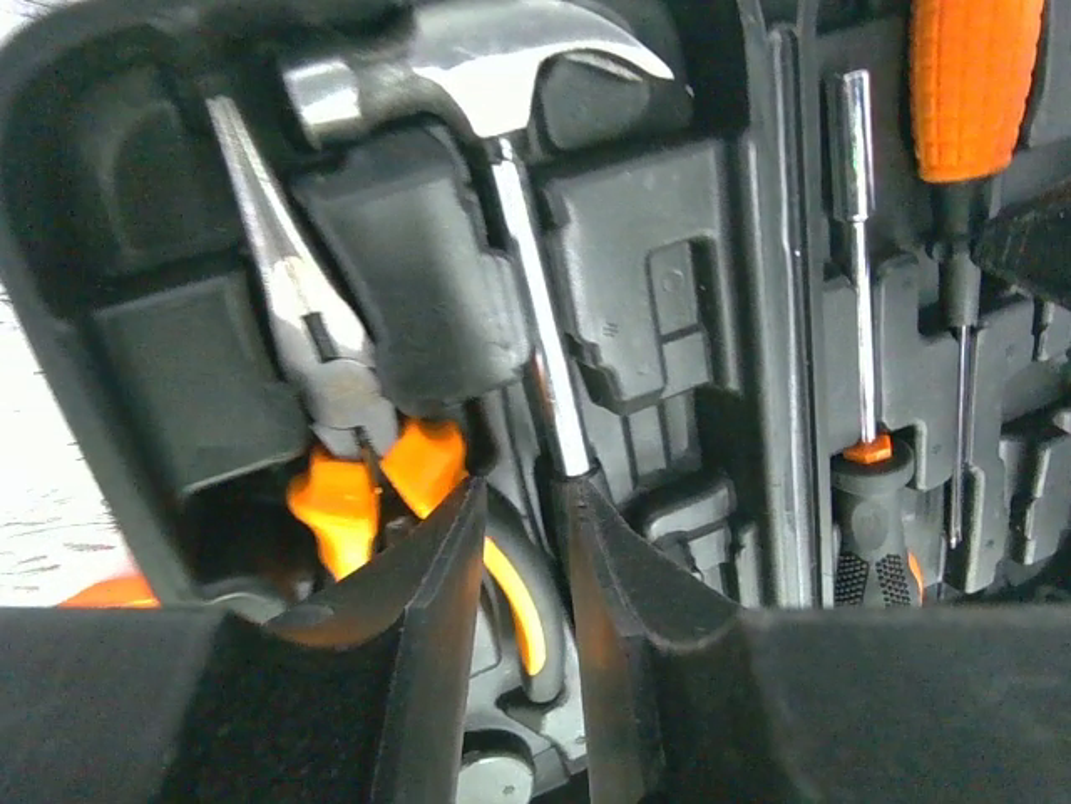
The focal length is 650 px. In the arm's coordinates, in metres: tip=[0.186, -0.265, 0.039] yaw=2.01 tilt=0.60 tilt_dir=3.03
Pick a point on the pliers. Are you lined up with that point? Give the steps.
Pliers: at (325, 350)
Going straight down, the gripper lands at: (501, 462)
Error right in the image: about -0.039 m
Error up in the image: about 0.035 m
Image right, in the arm's axes = (cos(yaw), sin(yaw)) = (cos(2.01), sin(2.01)) = (-0.425, 0.905)
Image up, in the arm's axes = (-sin(yaw), cos(yaw)) = (-0.905, -0.425)
Move = error right * image right + error up * image up = -0.039 * (-0.425, 0.905) + 0.035 * (-0.905, -0.425) = (-0.015, -0.050) m
New position = tip + move = (0.186, -0.265) + (-0.015, -0.050) = (0.171, -0.315) m
Length of the move = sqrt((-0.015)^2 + (-0.050)^2) = 0.052 m
Lined up (within 0.02 m)? 0.052 >= 0.02, so no
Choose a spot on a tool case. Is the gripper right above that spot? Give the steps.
Tool case: at (705, 293)
Going straight down, the gripper lands at: (501, 462)
Error right in the image: about 0.050 m
Error up in the image: about 0.041 m
Image right, in the arm's axes = (cos(yaw), sin(yaw)) = (cos(2.01), sin(2.01)) = (-0.425, 0.905)
Image up, in the arm's axes = (-sin(yaw), cos(yaw)) = (-0.905, -0.425)
Move = error right * image right + error up * image up = 0.050 * (-0.425, 0.905) + 0.041 * (-0.905, -0.425) = (-0.058, 0.028) m
New position = tip + move = (0.186, -0.265) + (-0.058, 0.028) = (0.128, -0.237) m
Length of the move = sqrt((-0.058)^2 + 0.028^2) = 0.064 m
Lined up (within 0.02 m)? 0.064 >= 0.02, so no
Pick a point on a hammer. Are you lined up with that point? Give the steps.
Hammer: at (462, 66)
Going straight down, the gripper lands at: (501, 462)
Error right in the image: about -0.008 m
Error up in the image: about 0.088 m
Image right, in the arm's axes = (cos(yaw), sin(yaw)) = (cos(2.01), sin(2.01)) = (-0.425, 0.905)
Image up, in the arm's axes = (-sin(yaw), cos(yaw)) = (-0.905, -0.425)
Move = error right * image right + error up * image up = -0.008 * (-0.425, 0.905) + 0.088 * (-0.905, -0.425) = (-0.076, -0.045) m
New position = tip + move = (0.186, -0.265) + (-0.076, -0.045) = (0.110, -0.310) m
Length of the move = sqrt((-0.076)^2 + (-0.045)^2) = 0.088 m
Lined up (within 0.02 m)? 0.088 >= 0.02, so no
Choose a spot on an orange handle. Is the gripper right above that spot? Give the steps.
Orange handle: at (973, 46)
Going straight down, the gripper lands at: (501, 462)
Error right in the image: about 0.113 m
Error up in the image: about 0.097 m
Image right, in the arm's axes = (cos(yaw), sin(yaw)) = (cos(2.01), sin(2.01)) = (-0.425, 0.905)
Image up, in the arm's axes = (-sin(yaw), cos(yaw)) = (-0.905, -0.425)
Move = error right * image right + error up * image up = 0.113 * (-0.425, 0.905) + 0.097 * (-0.905, -0.425) = (-0.136, 0.061) m
New position = tip + move = (0.186, -0.265) + (-0.136, 0.061) = (0.050, -0.204) m
Length of the move = sqrt((-0.136)^2 + 0.061^2) = 0.149 m
Lined up (within 0.02 m)? 0.149 >= 0.02, so no
